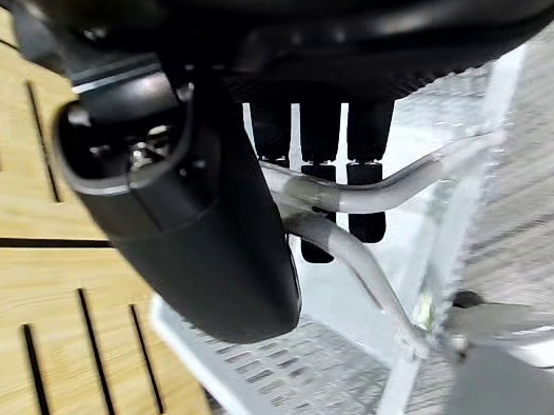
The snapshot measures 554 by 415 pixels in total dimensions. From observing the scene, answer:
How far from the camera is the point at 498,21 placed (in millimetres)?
52

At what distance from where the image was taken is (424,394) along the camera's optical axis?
55.2cm

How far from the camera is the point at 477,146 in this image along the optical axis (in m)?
0.170

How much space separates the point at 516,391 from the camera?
0.196 m

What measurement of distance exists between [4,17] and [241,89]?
95.5 centimetres

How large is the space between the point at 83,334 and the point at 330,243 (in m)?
0.557

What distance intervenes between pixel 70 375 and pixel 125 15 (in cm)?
56.9

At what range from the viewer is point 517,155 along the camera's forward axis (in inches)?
21.12

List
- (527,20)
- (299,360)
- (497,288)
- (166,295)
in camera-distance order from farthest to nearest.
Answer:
(497,288), (299,360), (166,295), (527,20)

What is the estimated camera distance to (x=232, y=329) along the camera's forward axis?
0.086 metres

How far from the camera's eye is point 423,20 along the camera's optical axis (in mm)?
50

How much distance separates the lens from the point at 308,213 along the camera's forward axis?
10.1cm

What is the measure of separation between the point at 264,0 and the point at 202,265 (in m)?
0.048

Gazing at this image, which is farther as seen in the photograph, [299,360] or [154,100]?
[299,360]

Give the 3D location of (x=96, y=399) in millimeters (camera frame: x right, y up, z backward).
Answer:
(-263, -282, -483)

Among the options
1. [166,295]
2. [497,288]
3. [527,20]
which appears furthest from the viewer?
[497,288]

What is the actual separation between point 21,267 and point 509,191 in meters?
0.797

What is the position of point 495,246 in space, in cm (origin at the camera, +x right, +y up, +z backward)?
(38.3, -6.9, -53.4)

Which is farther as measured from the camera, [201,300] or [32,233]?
[32,233]

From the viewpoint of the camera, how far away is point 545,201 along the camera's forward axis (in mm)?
511

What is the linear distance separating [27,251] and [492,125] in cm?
62.2

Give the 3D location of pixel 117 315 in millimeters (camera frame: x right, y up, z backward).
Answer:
(-282, -191, -584)

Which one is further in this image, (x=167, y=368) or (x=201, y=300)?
(x=167, y=368)
